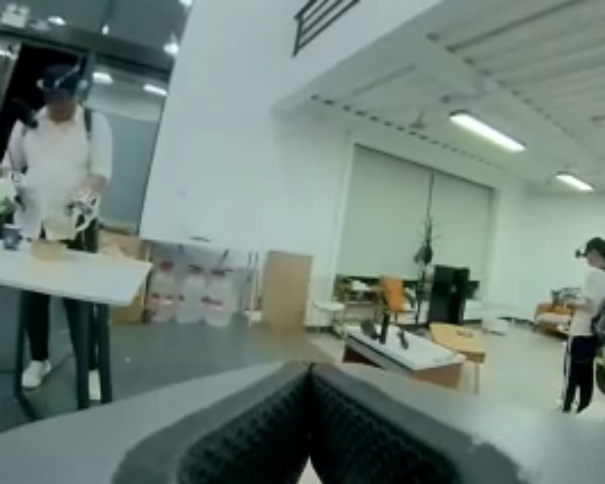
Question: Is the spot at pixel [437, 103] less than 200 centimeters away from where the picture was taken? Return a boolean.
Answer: false

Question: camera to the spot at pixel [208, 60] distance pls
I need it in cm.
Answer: 333.5 centimeters

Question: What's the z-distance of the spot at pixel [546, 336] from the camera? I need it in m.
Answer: 5.248 meters

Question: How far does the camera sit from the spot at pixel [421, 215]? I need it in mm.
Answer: 5105 millimeters

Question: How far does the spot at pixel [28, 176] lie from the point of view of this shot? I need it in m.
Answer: 1.314 meters

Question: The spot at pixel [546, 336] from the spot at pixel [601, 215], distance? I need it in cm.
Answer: 230.3 centimeters

